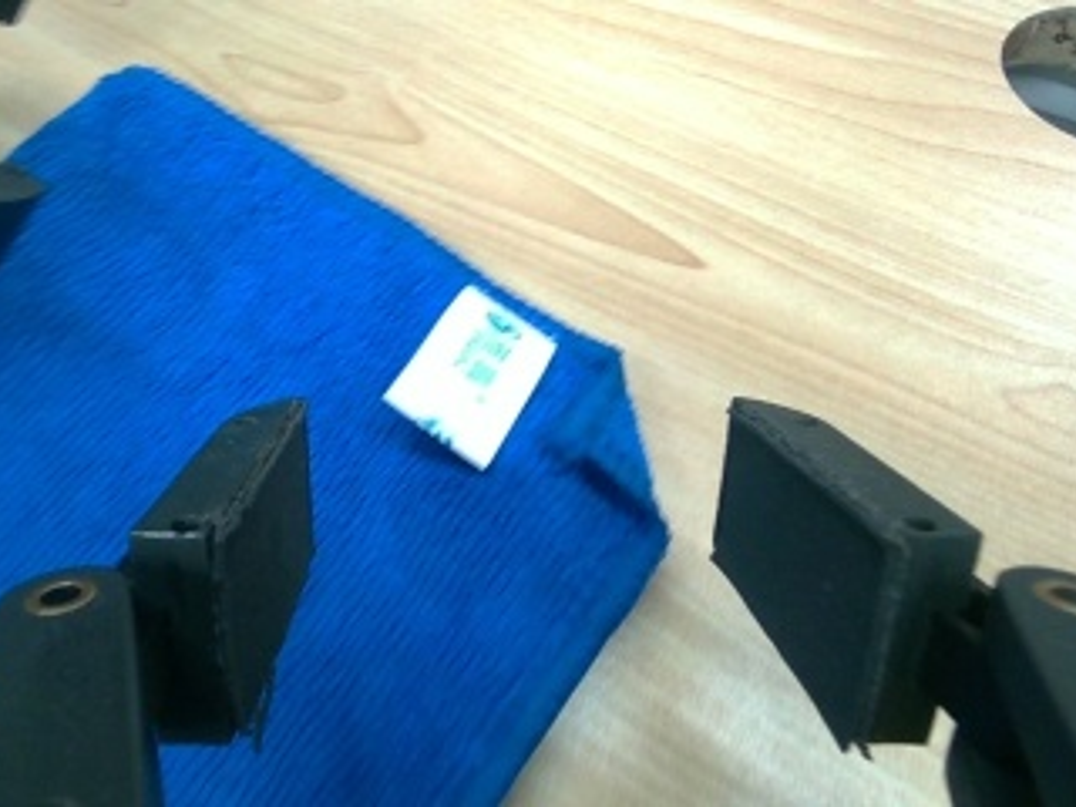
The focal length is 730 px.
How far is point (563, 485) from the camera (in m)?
0.128
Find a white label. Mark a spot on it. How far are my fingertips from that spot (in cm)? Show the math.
Where the fingertips would meet: at (513, 445), depth ≈ 11.2 cm
White label: at (475, 374), depth ≈ 12.7 cm
Ahead = object depth - fingertip depth = 12.7 - 11.2 = 1.5 cm
Right of the fingertips ≈ -0.5 cm
Down from the fingertips ≈ -1.1 cm
Distance = √(ahead² + right² + down²) = √(1.5² + (-0.5)² + (-1.1)²) = 1.9 cm
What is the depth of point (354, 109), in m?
0.180
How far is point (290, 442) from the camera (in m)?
0.087
